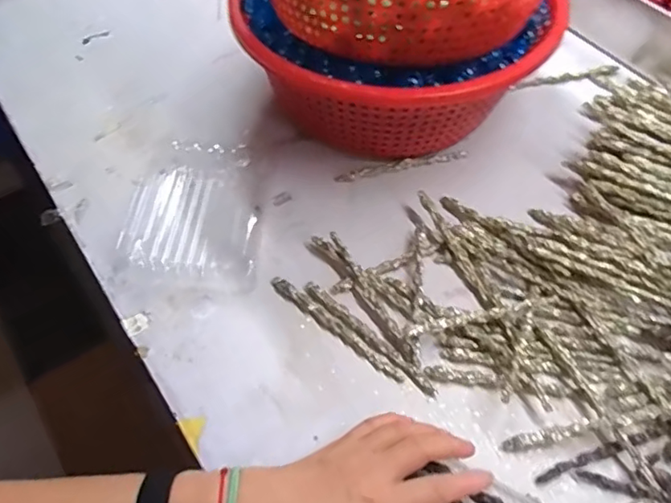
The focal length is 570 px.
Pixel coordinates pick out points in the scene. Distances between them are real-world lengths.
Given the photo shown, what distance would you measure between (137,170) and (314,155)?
7.94 inches

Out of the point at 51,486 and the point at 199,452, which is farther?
the point at 199,452

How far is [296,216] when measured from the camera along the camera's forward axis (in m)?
0.610

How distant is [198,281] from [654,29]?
0.637m

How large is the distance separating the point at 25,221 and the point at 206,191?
1.025 metres

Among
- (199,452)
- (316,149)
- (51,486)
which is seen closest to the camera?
(51,486)

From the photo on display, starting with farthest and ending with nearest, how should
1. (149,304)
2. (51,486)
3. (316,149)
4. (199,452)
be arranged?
(316,149), (149,304), (199,452), (51,486)

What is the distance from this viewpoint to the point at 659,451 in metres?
0.475

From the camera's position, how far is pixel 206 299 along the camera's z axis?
54.5cm

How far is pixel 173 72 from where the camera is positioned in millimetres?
745

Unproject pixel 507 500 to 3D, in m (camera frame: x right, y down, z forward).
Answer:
(0.122, 0.178, 0.414)

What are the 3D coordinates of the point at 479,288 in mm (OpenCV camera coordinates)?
(138, 35, 558)

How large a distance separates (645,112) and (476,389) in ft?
1.169

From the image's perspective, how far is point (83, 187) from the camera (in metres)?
0.619

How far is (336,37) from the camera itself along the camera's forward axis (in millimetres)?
542

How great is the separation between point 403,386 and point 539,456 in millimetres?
120

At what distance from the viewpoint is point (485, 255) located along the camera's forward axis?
0.574m

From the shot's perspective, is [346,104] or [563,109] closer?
[346,104]

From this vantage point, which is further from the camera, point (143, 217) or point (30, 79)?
point (30, 79)

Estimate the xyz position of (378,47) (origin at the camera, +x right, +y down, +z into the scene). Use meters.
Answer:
(0.040, -0.192, 0.536)

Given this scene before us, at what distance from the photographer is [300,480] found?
39.9 cm

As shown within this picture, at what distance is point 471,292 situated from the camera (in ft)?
1.870

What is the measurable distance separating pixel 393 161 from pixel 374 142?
4.6cm
